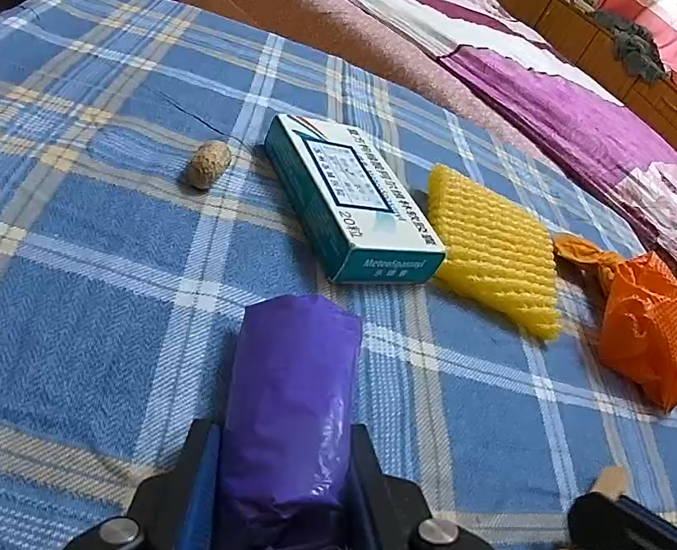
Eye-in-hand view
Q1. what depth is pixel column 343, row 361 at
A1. 12.7 cm

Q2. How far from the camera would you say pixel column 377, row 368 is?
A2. 16.9 cm

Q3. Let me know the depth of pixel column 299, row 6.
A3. 105.5 cm

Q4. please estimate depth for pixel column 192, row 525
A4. 7.7 cm

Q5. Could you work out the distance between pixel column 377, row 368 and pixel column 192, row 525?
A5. 10.0 cm

